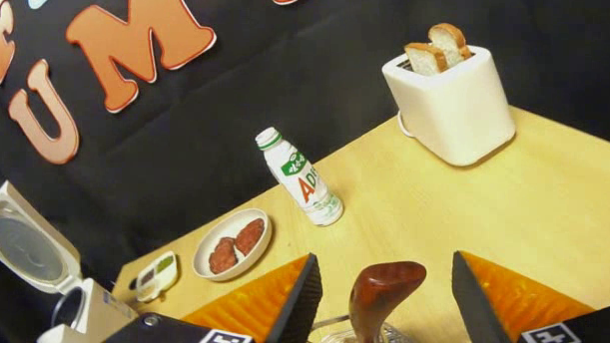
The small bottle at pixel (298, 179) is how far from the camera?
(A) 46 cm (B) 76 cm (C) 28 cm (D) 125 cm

(A) 46 cm

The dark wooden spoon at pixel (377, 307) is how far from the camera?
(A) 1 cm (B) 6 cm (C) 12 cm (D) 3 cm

(C) 12 cm

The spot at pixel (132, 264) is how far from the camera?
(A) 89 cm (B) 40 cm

(A) 89 cm

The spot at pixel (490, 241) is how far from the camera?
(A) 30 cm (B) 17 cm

(A) 30 cm

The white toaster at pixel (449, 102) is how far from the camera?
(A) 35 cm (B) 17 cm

(A) 35 cm

